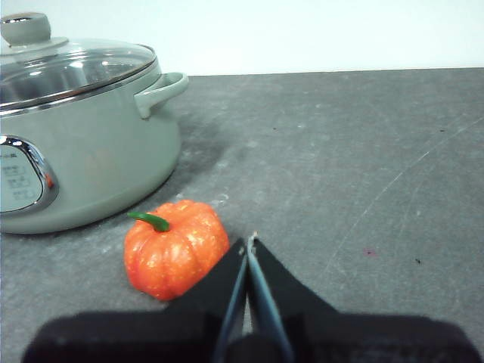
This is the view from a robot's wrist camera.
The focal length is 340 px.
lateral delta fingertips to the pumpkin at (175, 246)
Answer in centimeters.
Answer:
left 5.2
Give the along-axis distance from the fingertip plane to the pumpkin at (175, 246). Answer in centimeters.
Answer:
9.7
